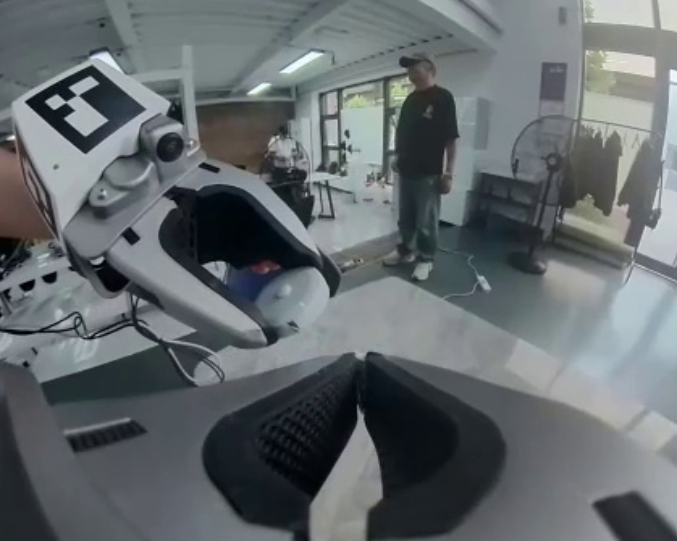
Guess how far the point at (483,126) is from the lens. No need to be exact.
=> I'd estimate 243 centimeters.
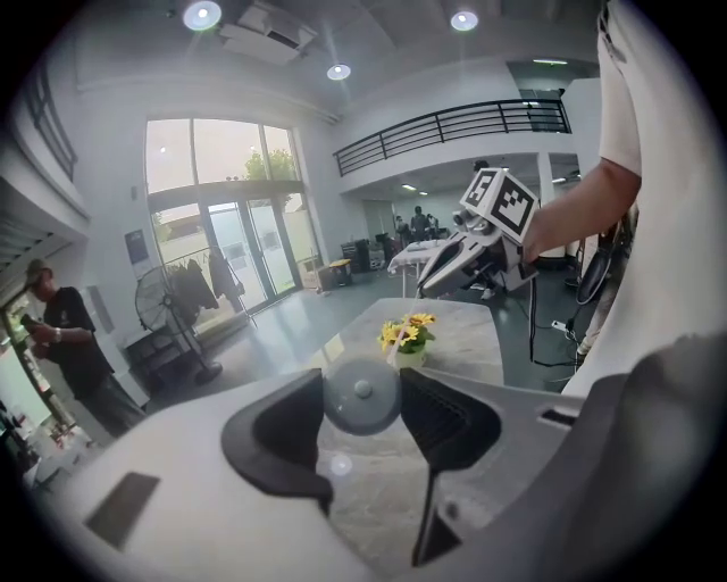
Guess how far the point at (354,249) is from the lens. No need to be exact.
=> I'd estimate 458 centimeters.
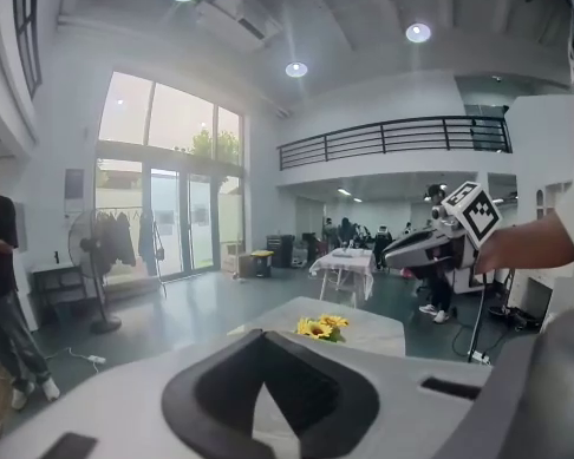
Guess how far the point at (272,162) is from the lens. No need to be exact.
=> I'd estimate 558 centimeters.
